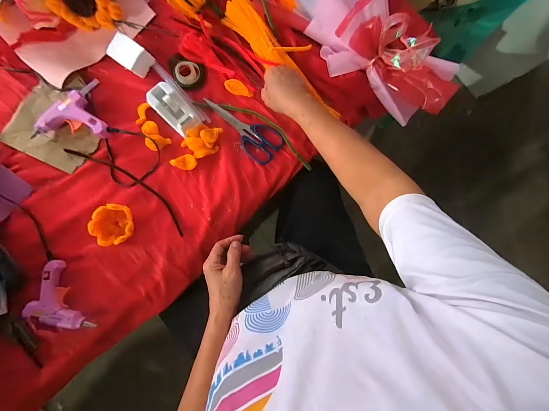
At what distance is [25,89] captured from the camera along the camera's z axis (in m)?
0.471

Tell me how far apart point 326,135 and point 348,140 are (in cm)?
3.7

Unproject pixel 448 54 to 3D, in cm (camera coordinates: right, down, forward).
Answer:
(49.1, -42.6, 68.2)

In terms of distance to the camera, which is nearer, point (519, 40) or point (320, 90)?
point (320, 90)

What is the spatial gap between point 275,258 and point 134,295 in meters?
0.283

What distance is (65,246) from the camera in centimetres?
44.9

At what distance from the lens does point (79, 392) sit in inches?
35.79

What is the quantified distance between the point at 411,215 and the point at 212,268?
0.960ft

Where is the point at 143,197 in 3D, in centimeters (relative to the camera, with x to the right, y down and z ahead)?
(-25.4, -1.6, 46.9)

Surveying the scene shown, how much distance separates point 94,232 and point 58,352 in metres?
0.227

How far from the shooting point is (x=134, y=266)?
1.511ft

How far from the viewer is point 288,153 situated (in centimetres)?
49.1

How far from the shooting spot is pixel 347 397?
194 millimetres

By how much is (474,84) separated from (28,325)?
1.562 m

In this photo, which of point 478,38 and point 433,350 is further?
point 478,38

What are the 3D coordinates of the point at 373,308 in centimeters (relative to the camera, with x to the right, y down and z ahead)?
(10.5, 11.0, 25.8)

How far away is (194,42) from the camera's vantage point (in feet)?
1.537

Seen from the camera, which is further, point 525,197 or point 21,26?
point 525,197

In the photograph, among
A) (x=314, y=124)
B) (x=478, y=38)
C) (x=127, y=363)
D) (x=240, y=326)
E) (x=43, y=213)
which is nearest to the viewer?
(x=240, y=326)

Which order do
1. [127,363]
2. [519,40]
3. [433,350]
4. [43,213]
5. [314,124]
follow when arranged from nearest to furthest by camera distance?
[433,350]
[314,124]
[43,213]
[519,40]
[127,363]

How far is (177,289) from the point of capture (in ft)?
1.568

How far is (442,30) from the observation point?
687 mm

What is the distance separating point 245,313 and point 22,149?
0.509 meters
